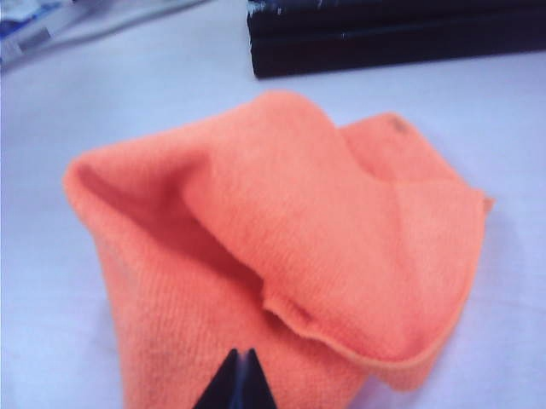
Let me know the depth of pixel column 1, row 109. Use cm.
34.4 centimeters

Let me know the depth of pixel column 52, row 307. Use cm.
20.1 centimeters

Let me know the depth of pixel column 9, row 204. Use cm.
25.9 centimeters

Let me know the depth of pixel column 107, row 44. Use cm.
40.5 centimeters

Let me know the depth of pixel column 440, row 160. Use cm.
21.4 centimeters

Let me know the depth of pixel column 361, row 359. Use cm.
13.5 centimeters

